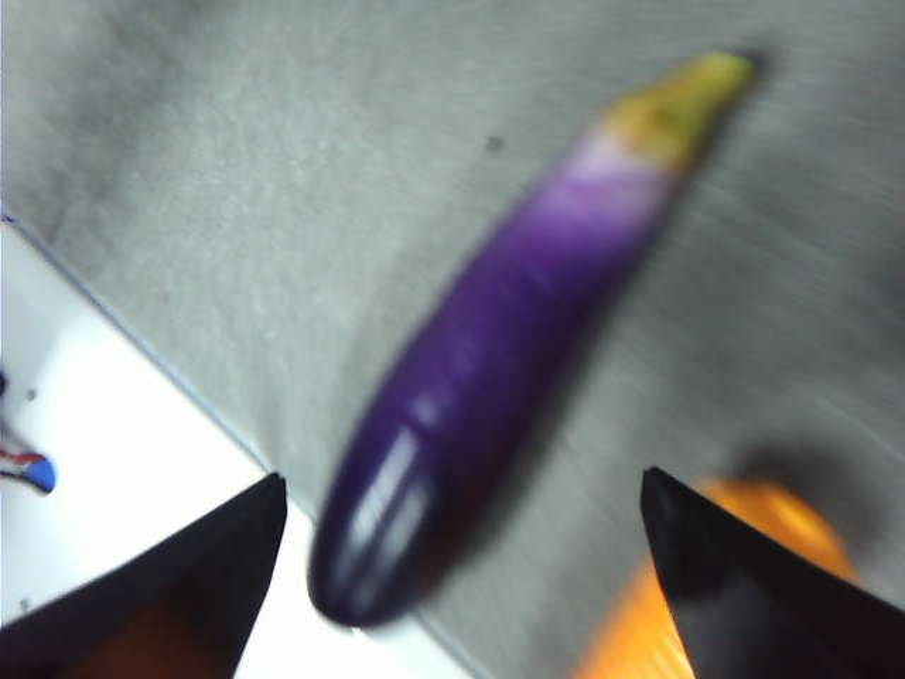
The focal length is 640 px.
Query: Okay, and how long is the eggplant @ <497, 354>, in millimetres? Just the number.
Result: 188
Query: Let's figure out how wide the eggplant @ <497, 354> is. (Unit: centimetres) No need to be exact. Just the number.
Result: 4
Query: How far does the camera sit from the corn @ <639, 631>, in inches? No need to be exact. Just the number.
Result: 6
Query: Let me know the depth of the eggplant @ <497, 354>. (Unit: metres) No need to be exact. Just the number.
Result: 0.19
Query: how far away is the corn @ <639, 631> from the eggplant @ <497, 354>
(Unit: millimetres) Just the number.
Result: 83
